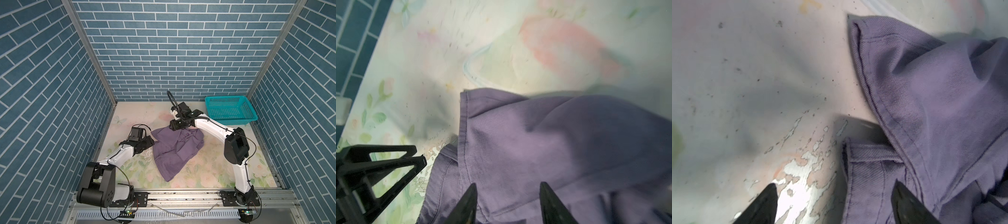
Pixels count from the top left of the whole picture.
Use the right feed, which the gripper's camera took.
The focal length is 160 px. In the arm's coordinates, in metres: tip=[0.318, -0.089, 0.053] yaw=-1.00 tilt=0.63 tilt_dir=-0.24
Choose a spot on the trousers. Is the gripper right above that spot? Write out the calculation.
Trousers: pixel (945, 102)
Going straight down, the gripper lands at: (808, 157)
Gap right in the picture ≈ 0.142 m
Gap up in the picture ≈ 0.037 m
Picture right, in the arm's axes = (cos(yaw), sin(yaw)) = (cos(-1.00), sin(-1.00)) = (0.540, -0.841)
Picture up, in the arm's axes = (-sin(yaw), cos(yaw)) = (0.841, 0.540)
Move = gap right · picture right + gap up · picture up = 0.142 · (0.540, -0.841) + 0.037 · (0.841, 0.540) = (0.108, -0.099) m
New position = tip + move = (0.318, -0.089) + (0.108, -0.099) = (0.426, -0.188) m
Length of the move = √(0.108² + (-0.099)²) = 0.147 m
Lined up (within 0.02 m)? 0.147 ≥ 0.02, so no
